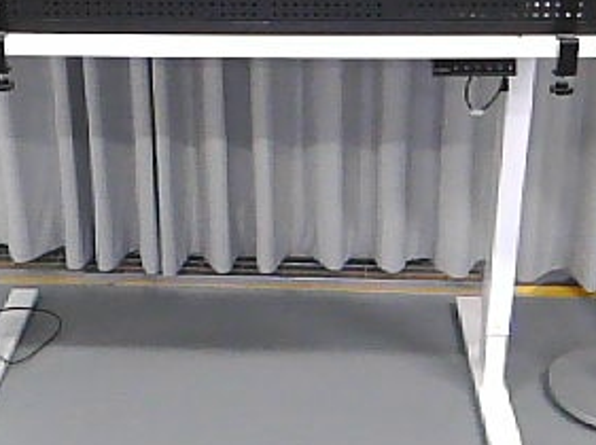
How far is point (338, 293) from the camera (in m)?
2.545
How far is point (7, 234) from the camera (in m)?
2.623
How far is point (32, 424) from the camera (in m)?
2.152
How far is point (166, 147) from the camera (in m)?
2.388
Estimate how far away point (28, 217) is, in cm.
256.7
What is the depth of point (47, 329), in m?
2.373
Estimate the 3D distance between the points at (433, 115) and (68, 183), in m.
0.873
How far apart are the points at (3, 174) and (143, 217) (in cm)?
35.9
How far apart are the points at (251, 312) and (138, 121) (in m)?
0.517
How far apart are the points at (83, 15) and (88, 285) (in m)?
1.077
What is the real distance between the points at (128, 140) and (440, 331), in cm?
85.4
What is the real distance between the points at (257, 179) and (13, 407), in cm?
77.2
